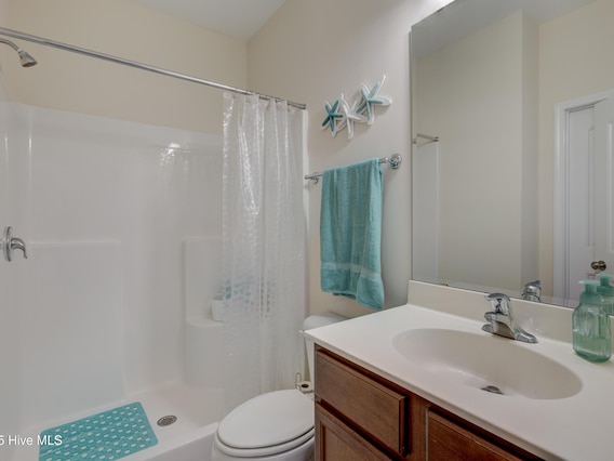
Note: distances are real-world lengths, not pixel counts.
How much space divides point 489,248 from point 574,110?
47 centimetres

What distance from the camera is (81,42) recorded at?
1.93m

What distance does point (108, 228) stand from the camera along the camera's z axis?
195 cm

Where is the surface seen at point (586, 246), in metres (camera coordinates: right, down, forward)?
(0.79, 0.04, 0.86)

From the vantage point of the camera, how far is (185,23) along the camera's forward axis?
2.26m

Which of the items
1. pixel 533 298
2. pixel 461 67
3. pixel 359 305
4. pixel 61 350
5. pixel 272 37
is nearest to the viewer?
pixel 533 298

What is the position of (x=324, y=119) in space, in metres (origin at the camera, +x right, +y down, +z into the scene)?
(0.10, -0.61, 1.70)

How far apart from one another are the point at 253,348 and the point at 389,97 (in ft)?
4.50

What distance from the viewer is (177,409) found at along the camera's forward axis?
6.01 feet

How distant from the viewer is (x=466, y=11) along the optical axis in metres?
1.12

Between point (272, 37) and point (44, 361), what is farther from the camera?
point (272, 37)

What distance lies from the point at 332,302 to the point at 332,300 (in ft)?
0.04

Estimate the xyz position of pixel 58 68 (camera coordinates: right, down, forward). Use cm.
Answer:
(-147, -96, 186)

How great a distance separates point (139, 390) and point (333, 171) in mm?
1836

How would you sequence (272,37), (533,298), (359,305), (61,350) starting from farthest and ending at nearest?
(272,37) → (61,350) → (359,305) → (533,298)

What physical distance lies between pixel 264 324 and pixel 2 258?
1.17 meters

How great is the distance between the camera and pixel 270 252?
1.65 meters

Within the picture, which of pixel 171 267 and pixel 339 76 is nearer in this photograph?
pixel 339 76

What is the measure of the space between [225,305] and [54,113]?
1505 mm

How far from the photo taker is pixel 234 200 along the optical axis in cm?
156

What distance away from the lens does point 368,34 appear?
4.72ft

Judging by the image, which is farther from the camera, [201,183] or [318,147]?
[201,183]

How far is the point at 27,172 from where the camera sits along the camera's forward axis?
1.74 meters
